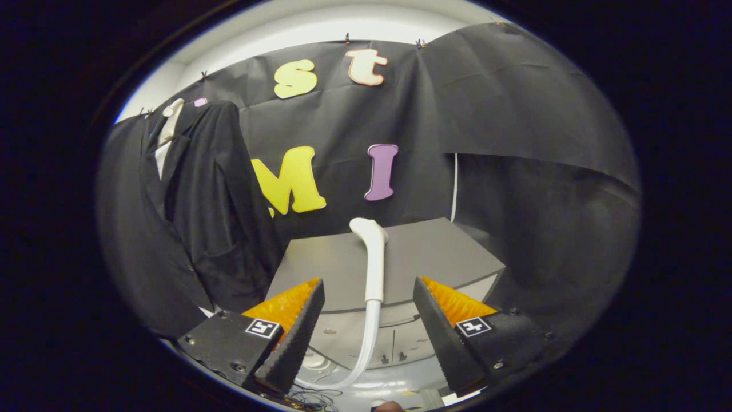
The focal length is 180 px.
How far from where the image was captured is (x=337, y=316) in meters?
0.296

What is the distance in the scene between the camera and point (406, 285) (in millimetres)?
333

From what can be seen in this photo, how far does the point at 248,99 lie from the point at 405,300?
99.9 centimetres

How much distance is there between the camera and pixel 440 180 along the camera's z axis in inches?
34.57

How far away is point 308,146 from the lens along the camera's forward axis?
700 millimetres

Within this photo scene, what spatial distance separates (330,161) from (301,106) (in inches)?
12.63

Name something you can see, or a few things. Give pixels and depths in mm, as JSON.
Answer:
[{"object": "plain grey table", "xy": [434, 257], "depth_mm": 413}]

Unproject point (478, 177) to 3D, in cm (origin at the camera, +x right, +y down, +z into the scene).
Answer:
(47.6, -16.1, 70.4)

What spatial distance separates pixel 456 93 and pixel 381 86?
351mm

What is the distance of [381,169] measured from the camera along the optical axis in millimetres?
866

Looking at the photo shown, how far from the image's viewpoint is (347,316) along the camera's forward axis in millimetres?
299

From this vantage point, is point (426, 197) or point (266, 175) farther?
point (426, 197)

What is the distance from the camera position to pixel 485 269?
0.332 m

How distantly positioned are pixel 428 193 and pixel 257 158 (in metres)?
0.837

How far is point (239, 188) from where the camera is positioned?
1.024 ft

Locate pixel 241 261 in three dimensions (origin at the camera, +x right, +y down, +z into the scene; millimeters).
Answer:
(-293, 135, 321)

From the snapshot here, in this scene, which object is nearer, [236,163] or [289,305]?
[289,305]

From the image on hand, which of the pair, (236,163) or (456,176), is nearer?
(236,163)
